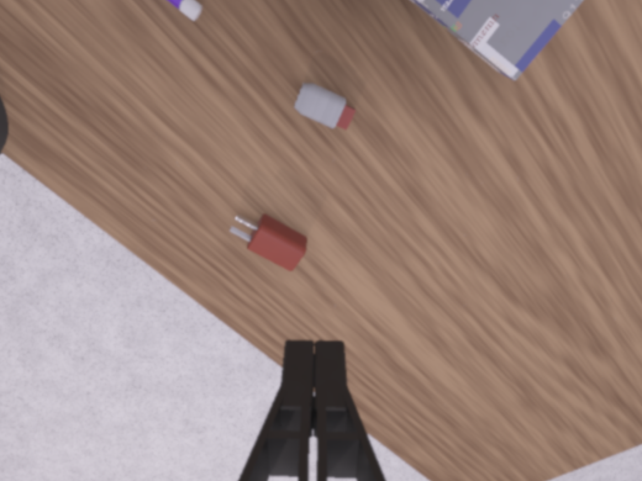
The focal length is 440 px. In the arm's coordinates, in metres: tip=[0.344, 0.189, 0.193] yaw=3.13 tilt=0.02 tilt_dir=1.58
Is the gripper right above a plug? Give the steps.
Plug: pixel (324, 106)
Where the gripper would land: (317, 118)
Offset right in the image ≈ 0.004 m
Offset up in the image ≈ 0.009 m
Image right, in the arm's axes = (cos(yaw), sin(yaw)) = (cos(3.13), sin(3.13)) = (-1.000, 0.012)
Image up, in the arm's axes = (-sin(yaw), cos(yaw)) = (-0.012, -1.000)
Move = offset right · image right + offset up · image up = 0.004 · (-1.000, 0.012) + 0.009 · (-0.012, -1.000) = (-0.004, -0.009) m
Target = tip + move = (0.344, 0.189) + (-0.004, -0.009) = (0.340, 0.180) m
Distance to move = √((-0.004)² + (-0.009)²) = 0.010 m
Lined up (within 0.02 m)? 0.010 < 0.02, so yes
